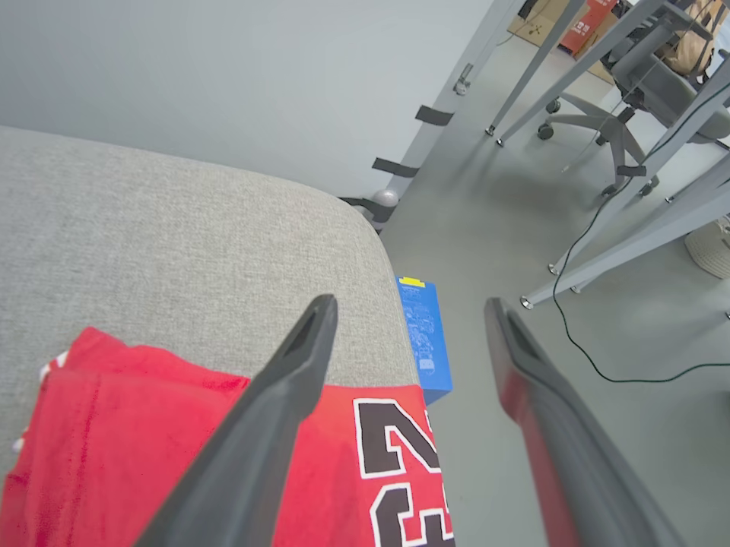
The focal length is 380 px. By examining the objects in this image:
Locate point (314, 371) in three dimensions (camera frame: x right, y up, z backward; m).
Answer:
(-0.012, -0.023, -0.088)

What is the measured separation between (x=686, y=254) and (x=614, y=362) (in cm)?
76.8

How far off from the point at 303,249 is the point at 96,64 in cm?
28.9

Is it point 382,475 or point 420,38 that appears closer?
point 382,475

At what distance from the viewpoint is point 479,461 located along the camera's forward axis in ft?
2.15

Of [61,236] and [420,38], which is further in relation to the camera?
[420,38]

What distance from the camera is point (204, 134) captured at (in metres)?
0.46

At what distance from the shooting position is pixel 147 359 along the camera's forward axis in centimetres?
22.3

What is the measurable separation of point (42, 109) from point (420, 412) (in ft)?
1.63

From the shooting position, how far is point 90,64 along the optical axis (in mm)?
381

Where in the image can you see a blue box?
(426, 343)

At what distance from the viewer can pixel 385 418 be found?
272 mm

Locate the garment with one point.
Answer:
[139,441]

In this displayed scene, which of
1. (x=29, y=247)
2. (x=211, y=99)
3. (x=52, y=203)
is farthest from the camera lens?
(x=211, y=99)

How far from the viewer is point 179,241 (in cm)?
28.6

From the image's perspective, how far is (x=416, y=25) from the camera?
1.226 feet

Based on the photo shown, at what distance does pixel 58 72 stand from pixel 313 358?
1.552ft

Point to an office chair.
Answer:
(640, 91)

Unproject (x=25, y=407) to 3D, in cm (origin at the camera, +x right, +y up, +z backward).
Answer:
(-16.7, -6.6, -19.0)

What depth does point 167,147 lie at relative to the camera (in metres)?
0.46
